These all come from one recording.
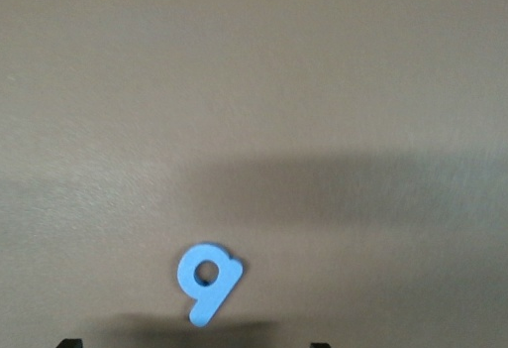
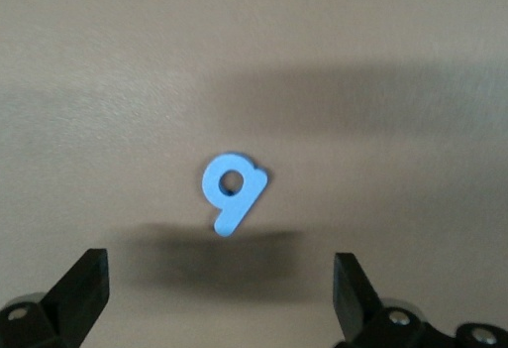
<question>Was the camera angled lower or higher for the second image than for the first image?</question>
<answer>Lower.</answer>
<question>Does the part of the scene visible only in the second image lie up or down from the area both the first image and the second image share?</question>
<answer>Down.</answer>
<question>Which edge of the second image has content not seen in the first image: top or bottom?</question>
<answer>Bottom.</answer>
